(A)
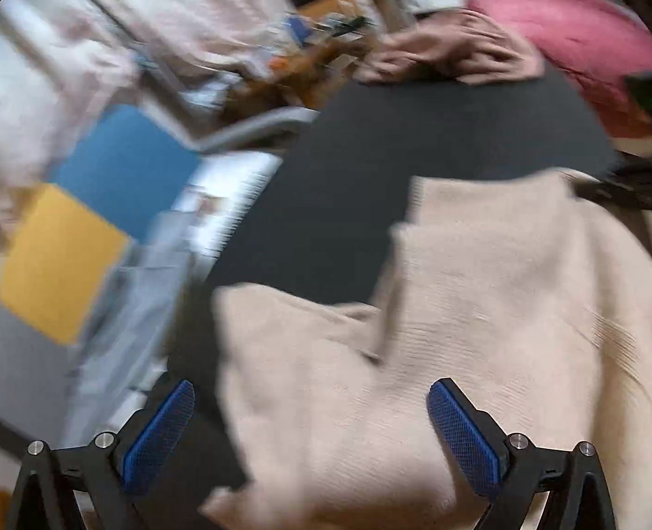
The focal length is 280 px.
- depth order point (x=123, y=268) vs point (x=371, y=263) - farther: Point (x=123, y=268).
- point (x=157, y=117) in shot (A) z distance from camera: 92.2 centimetres.
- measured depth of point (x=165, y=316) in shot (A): 52.7 centimetres.
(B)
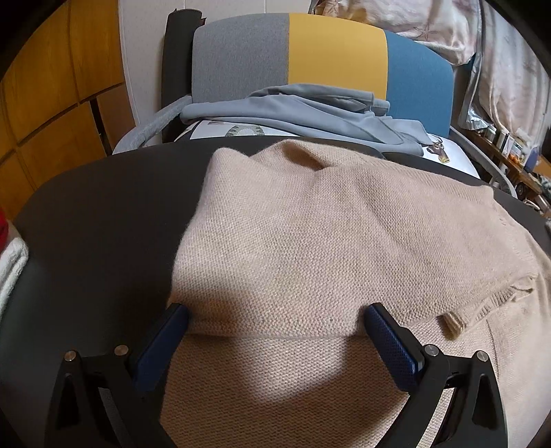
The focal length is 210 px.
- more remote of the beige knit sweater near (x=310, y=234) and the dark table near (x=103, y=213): The dark table.
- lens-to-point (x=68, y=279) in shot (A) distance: 53.9 centimetres.
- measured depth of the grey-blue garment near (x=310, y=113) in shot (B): 50.5 centimetres.
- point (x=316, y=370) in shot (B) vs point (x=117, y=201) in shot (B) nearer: Point (x=316, y=370) in shot (B).
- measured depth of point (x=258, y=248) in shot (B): 11.7 centimetres.
